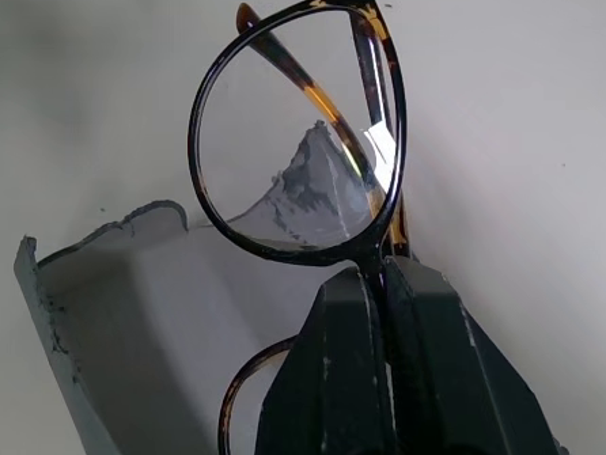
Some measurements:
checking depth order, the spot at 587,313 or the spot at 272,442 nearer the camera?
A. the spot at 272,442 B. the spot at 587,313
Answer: A
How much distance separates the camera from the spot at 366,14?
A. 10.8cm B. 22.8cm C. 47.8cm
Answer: A
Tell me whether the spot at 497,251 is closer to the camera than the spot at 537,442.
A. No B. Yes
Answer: A
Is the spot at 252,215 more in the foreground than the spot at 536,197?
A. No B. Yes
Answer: B
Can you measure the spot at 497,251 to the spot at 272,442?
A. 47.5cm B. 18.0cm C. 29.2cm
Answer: B
